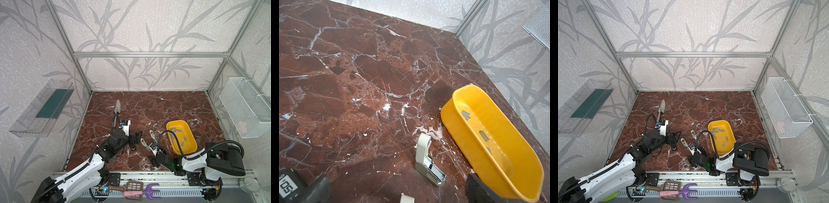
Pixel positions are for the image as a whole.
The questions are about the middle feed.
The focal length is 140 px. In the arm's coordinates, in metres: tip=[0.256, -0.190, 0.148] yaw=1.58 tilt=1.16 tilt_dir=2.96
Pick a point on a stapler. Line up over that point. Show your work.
Stapler: pixel (286, 190)
Spot straight below the gripper: (356, 202)
Gap right in the image ≈ -0.081 m
Gap up in the image ≈ 0.005 m
Image right, in the arm's axes = (cos(yaw), sin(yaw)) = (cos(1.58), sin(1.58)) = (-0.009, 1.000)
Image up, in the arm's axes = (-sin(yaw), cos(yaw)) = (-1.000, -0.009)
Move = gap right * image right + gap up * image up = -0.081 * (-0.009, 1.000) + 0.005 * (-1.000, -0.009) = (-0.004, -0.081) m
New position = tip + move = (0.256, -0.190) + (-0.004, -0.081) = (0.252, -0.271) m
Distance to move = sqrt((-0.004)^2 + (-0.081)^2) = 0.081 m
Lined up before moving (within 0.02 m)? 0.081 >= 0.02, so no
